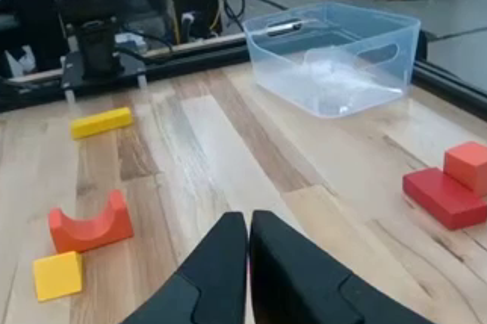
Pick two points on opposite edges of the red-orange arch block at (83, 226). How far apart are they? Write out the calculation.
True size ~ 6.1 cm
Edge pixels: (51, 236), (128, 212)
Apparent size = sqrt((128 - 51)**2 + (236 - 212)**2) = 81 px
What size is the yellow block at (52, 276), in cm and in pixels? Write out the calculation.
True size ~ 3.4 cm
Edge pixels: (35, 281), (81, 270)
Apparent size = sqrt((81 - 35)**2 + (281 - 270)**2) = 47 px
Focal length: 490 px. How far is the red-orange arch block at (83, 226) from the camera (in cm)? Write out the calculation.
Distance = focal length * true size / apparent size = 490 * 6.1 / 81 = 36.9 cm
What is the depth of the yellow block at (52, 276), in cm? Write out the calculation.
Distance = focal length * true size / apparent size = 490 * 3.4 / 47 = 35.4 cm
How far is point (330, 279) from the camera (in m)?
0.072
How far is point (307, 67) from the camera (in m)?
0.535
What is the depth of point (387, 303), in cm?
6.5
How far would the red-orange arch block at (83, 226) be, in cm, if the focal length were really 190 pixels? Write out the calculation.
Distance = focal length * true size / apparent size = 190 * 6.1 / 81 = 14.3 cm
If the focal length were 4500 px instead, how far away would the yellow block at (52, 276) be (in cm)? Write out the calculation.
Distance = focal length * true size / apparent size = 4500 * 3.4 / 47 = 325.5 cm
